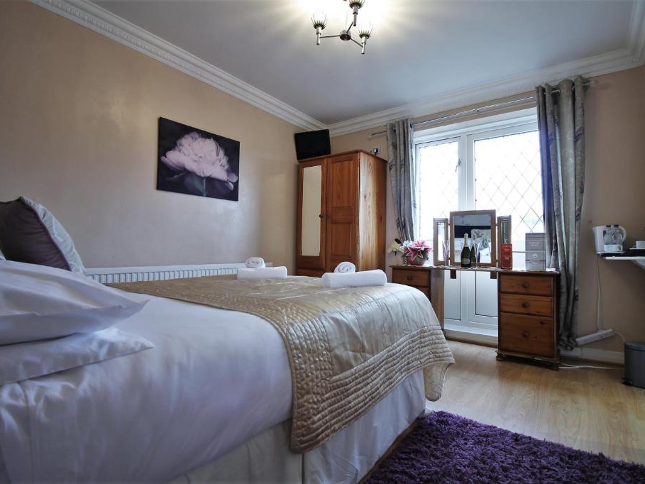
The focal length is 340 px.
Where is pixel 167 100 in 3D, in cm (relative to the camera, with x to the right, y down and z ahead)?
(-136, -124, 300)

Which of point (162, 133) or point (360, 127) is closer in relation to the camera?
point (162, 133)

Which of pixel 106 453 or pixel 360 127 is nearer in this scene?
pixel 106 453

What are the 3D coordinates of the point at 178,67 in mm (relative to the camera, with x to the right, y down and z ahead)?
(-1288, -1560, 3065)

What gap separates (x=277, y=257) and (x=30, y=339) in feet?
11.5

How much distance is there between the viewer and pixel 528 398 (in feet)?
7.16

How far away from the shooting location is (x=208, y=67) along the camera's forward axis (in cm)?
322

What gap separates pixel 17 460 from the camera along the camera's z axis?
0.48 m

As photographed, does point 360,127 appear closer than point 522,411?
No

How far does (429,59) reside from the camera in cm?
304

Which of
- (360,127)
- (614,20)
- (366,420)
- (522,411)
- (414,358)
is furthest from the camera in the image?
(360,127)

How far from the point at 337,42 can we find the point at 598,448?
3125 millimetres

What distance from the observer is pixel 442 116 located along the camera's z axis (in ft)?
12.5

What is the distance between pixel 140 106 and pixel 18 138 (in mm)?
895

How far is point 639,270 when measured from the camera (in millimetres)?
2785

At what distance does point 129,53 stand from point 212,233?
63.7 inches

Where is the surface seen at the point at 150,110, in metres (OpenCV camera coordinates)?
(-1.45, -1.11, 2.89)

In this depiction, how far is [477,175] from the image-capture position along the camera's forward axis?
3.76m

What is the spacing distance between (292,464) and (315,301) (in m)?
0.50

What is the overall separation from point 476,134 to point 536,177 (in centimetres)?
79

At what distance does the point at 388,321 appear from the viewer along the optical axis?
56.8 inches

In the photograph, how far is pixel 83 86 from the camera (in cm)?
250

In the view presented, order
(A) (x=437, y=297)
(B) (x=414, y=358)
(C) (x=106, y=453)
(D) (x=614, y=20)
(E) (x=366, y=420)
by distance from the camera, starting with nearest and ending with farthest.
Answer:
(C) (x=106, y=453) < (E) (x=366, y=420) < (B) (x=414, y=358) < (D) (x=614, y=20) < (A) (x=437, y=297)
